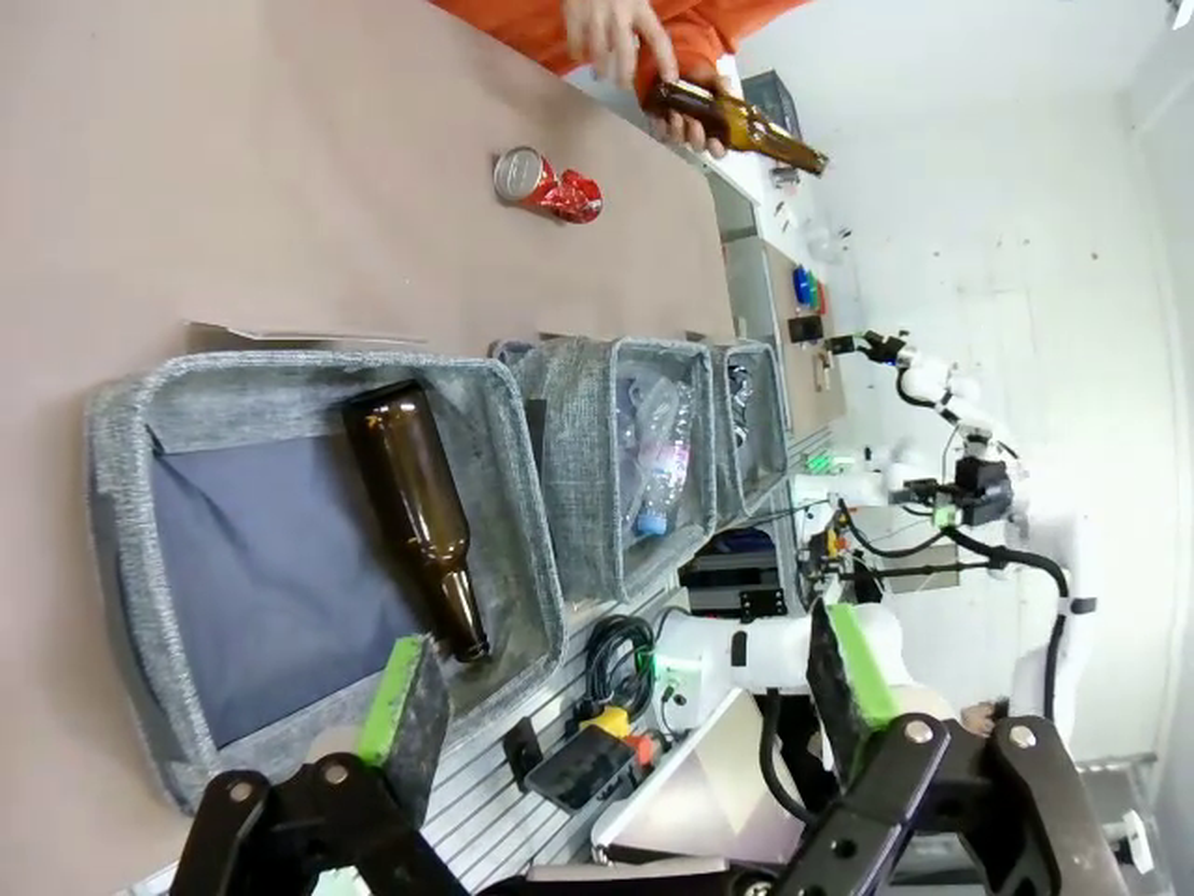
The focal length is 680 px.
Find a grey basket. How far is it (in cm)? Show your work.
Pixel: (566, 378)
Endpoints: (611, 342), (622, 599)
Size in pixels = sqrt((622 - 611)**2 + (599 - 342)**2) = 257 px
Actual size ~ 20.2 cm
Distance from the camera = focal length * actual size / size in pixels = 680 * 20.2 / 257 = 53.4 cm
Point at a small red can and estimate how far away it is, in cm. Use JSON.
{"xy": [528, 182], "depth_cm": 57.0}
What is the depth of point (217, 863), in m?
0.070
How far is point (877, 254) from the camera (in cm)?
321.6
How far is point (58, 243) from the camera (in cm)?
24.7
